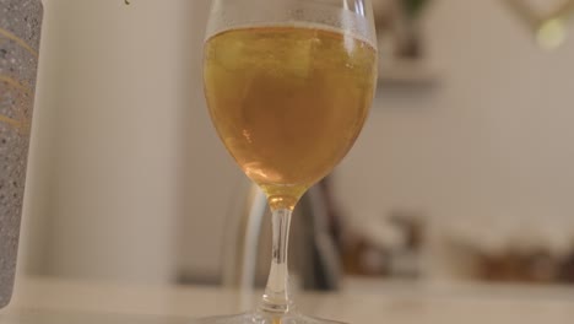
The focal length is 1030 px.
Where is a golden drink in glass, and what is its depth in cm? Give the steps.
Pixel: (288, 102)
Edges: (277, 208), (297, 26)
Size in pixels = √((297 - 277)² + (208 - 26)²) = 183 px
Physical size ≈ 8.0 cm
Depth = focal length · physical size / size in pixels = 1030 · 8.0 / 183 = 45.0 cm
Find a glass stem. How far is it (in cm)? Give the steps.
Pixel: (279, 265)
Edges: (275, 312), (282, 209)
Size in pixels = √((282 - 275)² + (312 - 209)²) = 103 px
Physical size ≈ 4.5 cm
Depth = focal length · physical size / size in pixels = 1030 · 4.5 / 103 = 45.0 cm
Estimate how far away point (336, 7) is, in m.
0.45
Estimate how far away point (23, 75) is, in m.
0.41
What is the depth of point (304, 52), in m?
0.44
